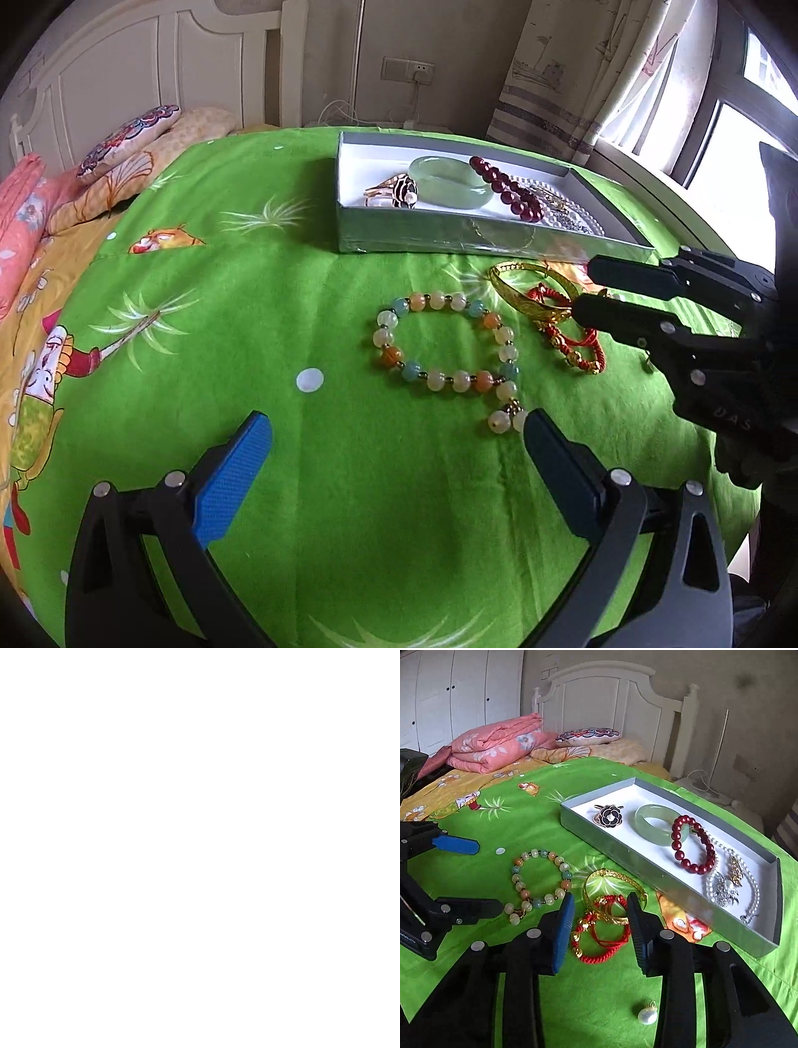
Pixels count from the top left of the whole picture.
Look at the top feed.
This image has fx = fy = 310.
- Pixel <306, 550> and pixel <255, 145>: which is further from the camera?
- That would be pixel <255, 145>.
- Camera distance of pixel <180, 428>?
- Roughly 10.5 centimeters from the viewpoint.
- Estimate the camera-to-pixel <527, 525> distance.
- 10.0 centimeters, roughly.
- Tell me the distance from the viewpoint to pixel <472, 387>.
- I'd say 13.9 centimeters.
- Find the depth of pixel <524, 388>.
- Looks like 14.2 centimeters.
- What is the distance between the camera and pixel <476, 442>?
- Pixel <476, 442> sits about 12.2 centimeters away.
